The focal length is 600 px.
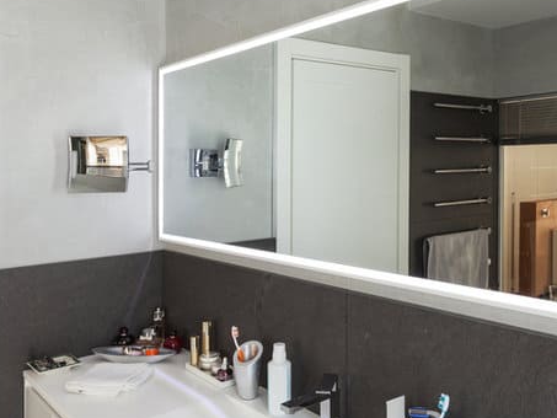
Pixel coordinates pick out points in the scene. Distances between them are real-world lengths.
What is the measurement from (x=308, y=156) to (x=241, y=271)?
46cm

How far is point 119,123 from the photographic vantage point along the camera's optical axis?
220cm

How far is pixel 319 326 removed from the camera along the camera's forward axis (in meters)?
1.54

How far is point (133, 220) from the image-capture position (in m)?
2.25

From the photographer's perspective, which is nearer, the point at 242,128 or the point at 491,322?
the point at 491,322

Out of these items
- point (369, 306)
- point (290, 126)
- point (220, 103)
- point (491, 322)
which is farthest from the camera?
point (220, 103)

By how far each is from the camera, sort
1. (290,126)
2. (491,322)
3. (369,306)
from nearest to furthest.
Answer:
(491,322)
(369,306)
(290,126)

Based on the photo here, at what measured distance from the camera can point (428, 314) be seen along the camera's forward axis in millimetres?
1233

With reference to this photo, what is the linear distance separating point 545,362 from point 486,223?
27cm

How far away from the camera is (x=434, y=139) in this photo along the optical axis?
1.23 m

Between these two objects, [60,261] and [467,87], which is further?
[60,261]

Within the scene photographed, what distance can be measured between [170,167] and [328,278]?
3.07 feet

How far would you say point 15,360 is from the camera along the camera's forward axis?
2040 millimetres

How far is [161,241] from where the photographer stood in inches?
90.0

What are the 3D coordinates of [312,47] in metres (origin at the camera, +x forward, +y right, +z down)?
(1.54, 0.09, -0.42)

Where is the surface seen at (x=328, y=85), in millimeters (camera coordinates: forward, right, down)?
(1502, 130, -315)

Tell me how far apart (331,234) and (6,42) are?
1.28 metres

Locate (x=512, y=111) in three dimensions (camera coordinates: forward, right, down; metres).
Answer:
(1.07, 0.43, -0.18)

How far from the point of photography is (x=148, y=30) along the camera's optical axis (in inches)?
88.4

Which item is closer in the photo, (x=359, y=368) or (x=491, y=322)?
(x=491, y=322)

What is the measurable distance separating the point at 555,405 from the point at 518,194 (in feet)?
1.20

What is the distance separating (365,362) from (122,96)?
1.35 metres

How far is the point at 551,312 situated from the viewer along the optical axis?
1.00 meters
